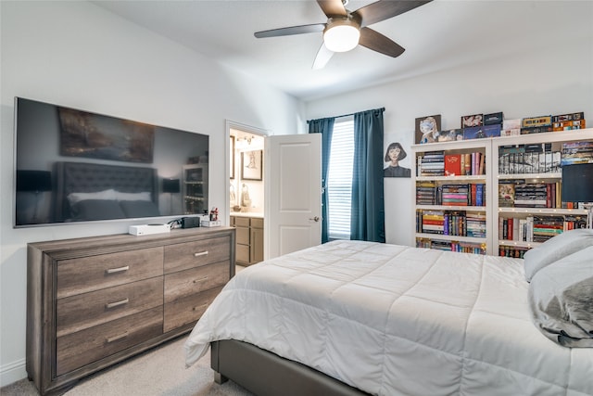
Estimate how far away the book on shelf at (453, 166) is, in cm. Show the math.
Opposite edges: (452, 153), (452, 175)
Real size: about 24.4 cm
Size in pixels = 175 - 153 = 22 px
Focal length: about 290 px
Distance = focal length * real size / size in pixels = 290 * 24.4 / 22 = 321.6 cm
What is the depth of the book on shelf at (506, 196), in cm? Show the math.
Opposite edges: (506, 182), (506, 207)
Real size: about 25.2 cm
Size in pixels = 207 - 182 = 25 px
Distance = focal length * real size / size in pixels = 290 * 25.2 / 25 = 292.3 cm
